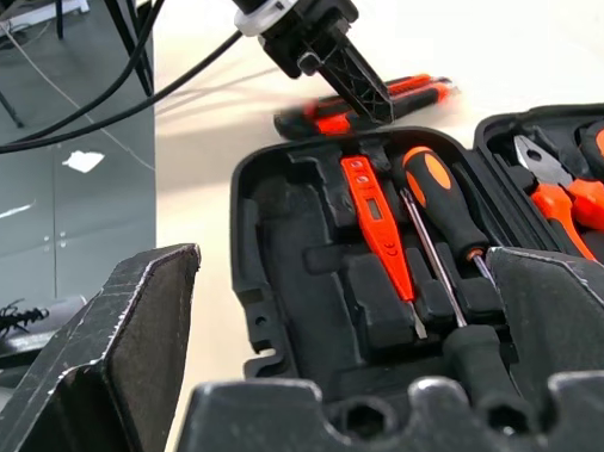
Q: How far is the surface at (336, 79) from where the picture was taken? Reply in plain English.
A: Approximately 0.312 m.
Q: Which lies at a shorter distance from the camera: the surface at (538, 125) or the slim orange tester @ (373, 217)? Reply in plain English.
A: Looks like the slim orange tester @ (373, 217).
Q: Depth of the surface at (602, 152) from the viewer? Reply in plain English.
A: Somewhere near 0.276 m.
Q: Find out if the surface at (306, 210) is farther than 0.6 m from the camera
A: No.
